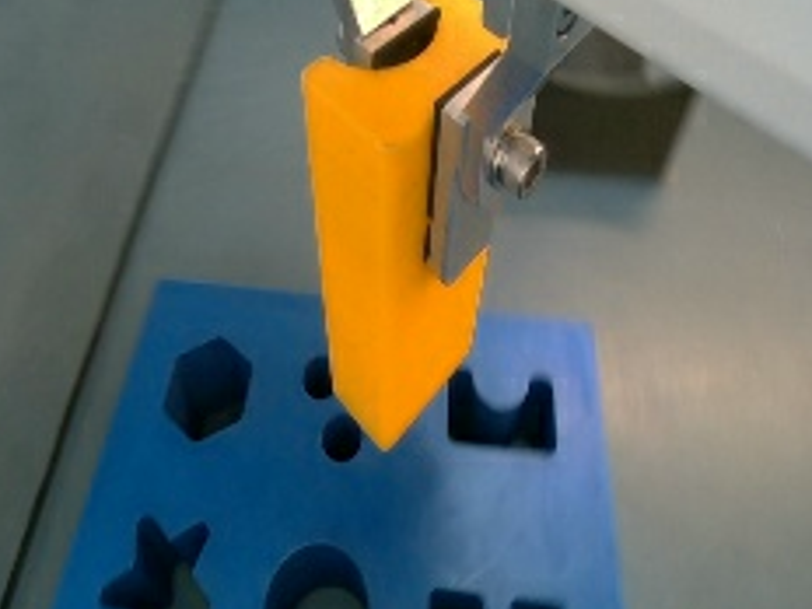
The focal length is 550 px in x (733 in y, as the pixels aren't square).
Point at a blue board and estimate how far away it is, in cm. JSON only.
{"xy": [477, 554], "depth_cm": 23.1}
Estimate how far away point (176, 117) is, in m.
0.43
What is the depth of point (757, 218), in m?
0.38
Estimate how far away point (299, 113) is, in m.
0.43
